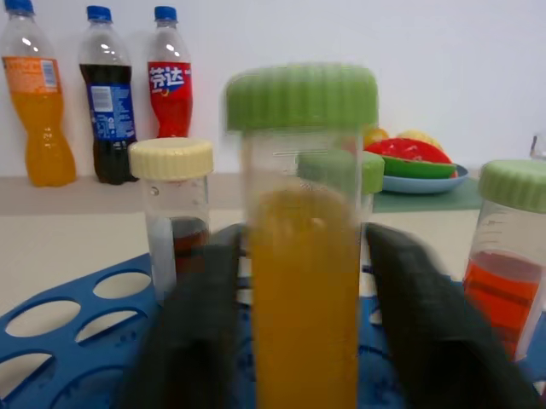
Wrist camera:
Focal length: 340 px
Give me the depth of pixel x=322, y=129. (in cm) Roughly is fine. 8 cm.
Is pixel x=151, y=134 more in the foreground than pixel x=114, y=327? Nope.
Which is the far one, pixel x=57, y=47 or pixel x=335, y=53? Pixel x=335, y=53.
